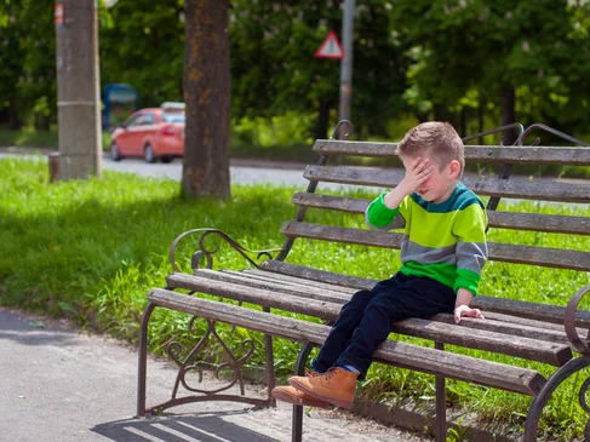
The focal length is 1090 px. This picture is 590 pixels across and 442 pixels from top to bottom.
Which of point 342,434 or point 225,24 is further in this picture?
point 225,24

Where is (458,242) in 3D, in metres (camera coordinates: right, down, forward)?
(0.59, 0.08, 3.93)

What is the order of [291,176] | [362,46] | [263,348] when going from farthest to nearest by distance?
1. [362,46]
2. [291,176]
3. [263,348]

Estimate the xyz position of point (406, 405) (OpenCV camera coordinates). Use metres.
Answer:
(0.47, 0.78, 4.66)

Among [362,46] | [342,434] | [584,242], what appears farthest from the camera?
[362,46]

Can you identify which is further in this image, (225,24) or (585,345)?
(225,24)

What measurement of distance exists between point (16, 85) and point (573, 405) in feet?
136

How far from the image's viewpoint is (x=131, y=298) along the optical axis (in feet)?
21.5

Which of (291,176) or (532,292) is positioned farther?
(291,176)

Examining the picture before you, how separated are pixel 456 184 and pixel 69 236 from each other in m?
5.02

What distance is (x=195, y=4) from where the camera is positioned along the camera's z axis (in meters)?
10.0

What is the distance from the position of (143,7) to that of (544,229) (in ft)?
109

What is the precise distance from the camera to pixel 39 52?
42318 mm

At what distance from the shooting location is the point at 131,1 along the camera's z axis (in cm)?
3628

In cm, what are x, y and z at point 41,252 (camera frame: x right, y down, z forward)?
(-183, 23, 792)

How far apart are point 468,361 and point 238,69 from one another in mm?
31363

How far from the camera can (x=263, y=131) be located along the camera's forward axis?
4697cm

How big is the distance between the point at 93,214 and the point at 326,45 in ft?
43.6

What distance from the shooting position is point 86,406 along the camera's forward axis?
5067mm

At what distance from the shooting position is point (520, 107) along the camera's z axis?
30950 mm

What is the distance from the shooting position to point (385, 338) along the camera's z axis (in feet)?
12.4

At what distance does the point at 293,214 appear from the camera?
360 inches

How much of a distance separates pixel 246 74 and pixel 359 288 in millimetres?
29298
